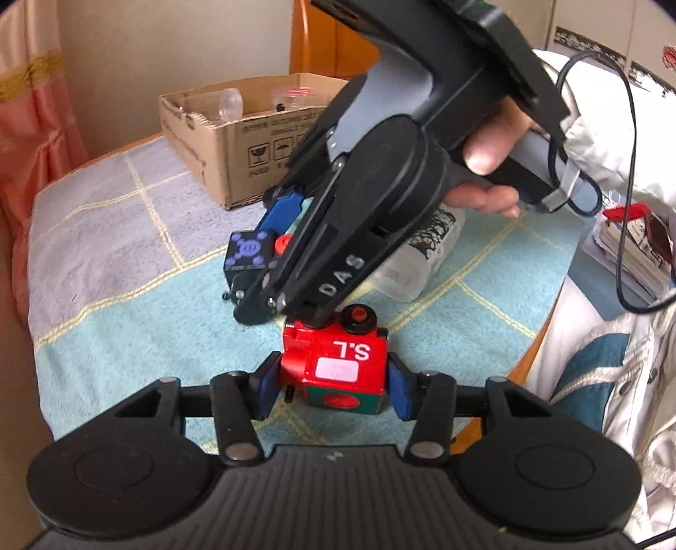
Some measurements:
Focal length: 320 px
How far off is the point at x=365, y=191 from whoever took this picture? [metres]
0.100 metres
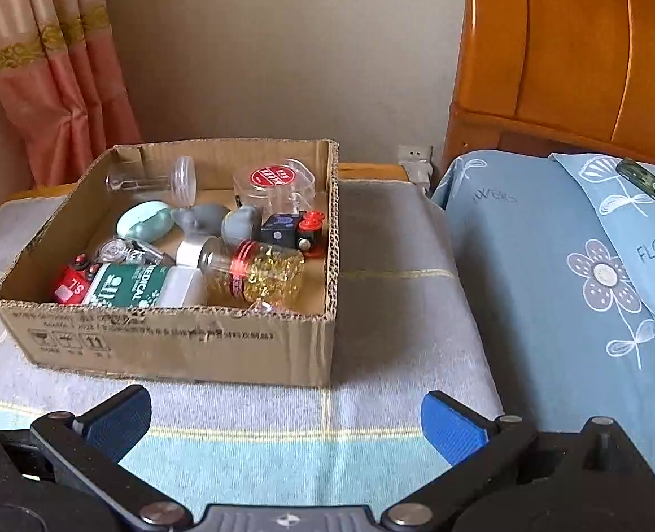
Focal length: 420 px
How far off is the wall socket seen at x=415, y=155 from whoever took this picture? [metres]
1.035 metres
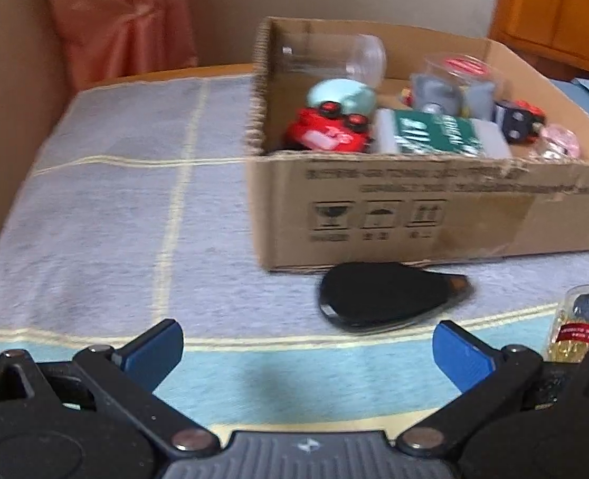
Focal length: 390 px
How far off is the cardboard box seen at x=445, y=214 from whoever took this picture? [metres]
0.194 metres
